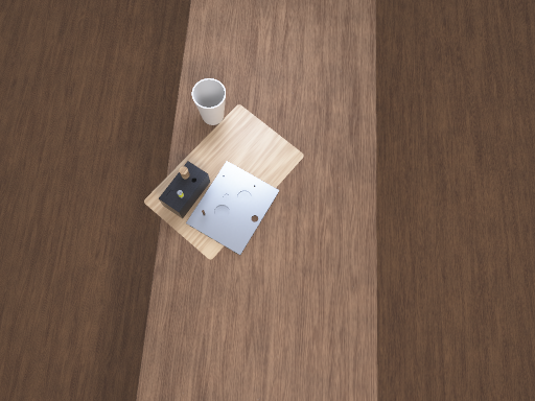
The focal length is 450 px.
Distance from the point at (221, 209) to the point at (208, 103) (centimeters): 28
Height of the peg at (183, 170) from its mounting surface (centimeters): 3
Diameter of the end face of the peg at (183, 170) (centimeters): 2
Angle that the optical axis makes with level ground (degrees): 73
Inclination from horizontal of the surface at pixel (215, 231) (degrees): 1
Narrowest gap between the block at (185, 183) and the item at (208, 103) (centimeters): 12
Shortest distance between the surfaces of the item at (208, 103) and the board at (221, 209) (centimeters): 11
